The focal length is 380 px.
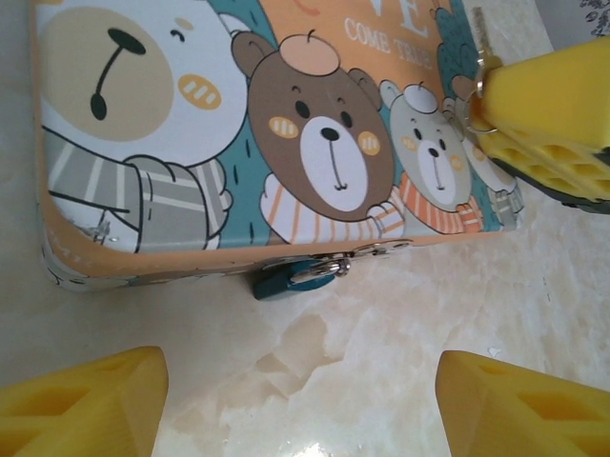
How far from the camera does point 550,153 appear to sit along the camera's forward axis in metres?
0.122

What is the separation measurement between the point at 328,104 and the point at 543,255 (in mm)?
332

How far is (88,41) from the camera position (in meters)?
0.064

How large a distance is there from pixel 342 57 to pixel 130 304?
10.4 cm

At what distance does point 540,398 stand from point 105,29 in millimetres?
106

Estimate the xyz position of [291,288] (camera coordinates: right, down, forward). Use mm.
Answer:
(-3, 20, 133)

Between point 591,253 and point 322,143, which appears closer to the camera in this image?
point 322,143

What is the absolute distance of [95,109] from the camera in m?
0.061

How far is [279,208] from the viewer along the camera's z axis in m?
0.076

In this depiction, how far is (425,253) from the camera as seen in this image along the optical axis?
0.233 meters

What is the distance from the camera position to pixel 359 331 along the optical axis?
0.185 metres

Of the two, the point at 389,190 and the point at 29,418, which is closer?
the point at 29,418

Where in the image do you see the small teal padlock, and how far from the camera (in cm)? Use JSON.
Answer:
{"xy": [285, 280], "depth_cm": 13.1}

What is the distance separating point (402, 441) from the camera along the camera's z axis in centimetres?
18.4

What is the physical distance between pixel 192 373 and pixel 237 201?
3.49 inches

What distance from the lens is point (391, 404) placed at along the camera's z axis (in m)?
0.185

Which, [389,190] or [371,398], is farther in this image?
[371,398]

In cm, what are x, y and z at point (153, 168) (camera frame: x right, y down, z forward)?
(-2.5, -1.1, 6.4)
